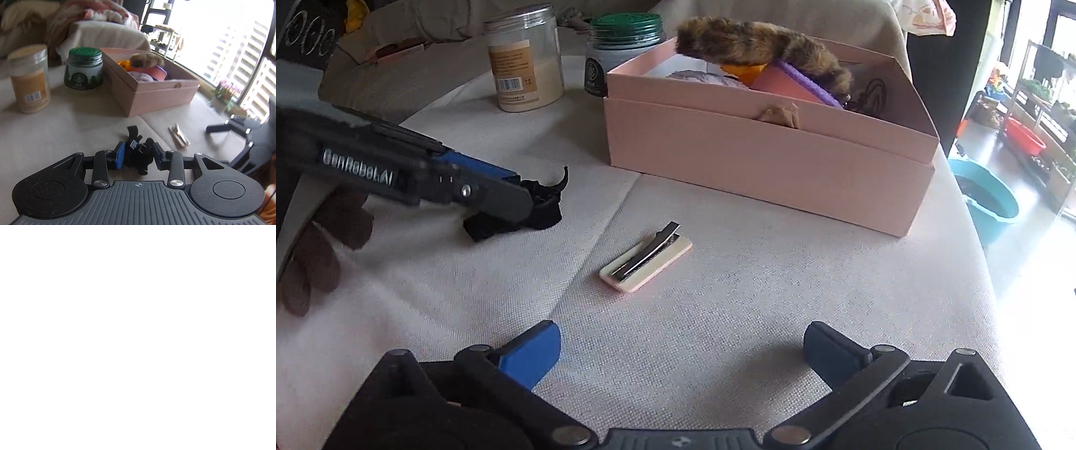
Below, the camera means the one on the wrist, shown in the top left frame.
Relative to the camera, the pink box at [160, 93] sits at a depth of 8.9 inches.
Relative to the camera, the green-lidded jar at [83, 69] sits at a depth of 8.1 inches.
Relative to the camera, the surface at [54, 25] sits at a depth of 16.4 inches.
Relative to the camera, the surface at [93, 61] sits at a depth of 8.2 inches.
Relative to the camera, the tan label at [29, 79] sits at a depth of 5.3 inches.
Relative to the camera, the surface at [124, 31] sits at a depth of 14.2 inches.
